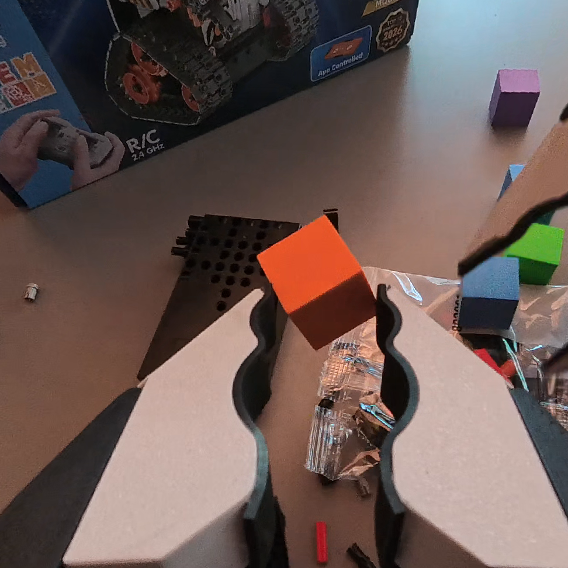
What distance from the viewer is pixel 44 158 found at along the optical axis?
0.317 m

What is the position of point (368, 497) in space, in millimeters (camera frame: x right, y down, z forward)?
(39, 96, 195)

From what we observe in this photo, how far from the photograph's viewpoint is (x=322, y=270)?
5.43 inches

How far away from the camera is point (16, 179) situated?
318 millimetres

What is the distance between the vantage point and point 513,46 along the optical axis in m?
0.381

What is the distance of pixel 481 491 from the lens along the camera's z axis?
6.6cm

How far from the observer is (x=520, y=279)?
9.59 inches

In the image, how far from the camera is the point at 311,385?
23.2 centimetres

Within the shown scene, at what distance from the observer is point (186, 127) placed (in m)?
0.352

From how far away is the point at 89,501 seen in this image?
0.231ft
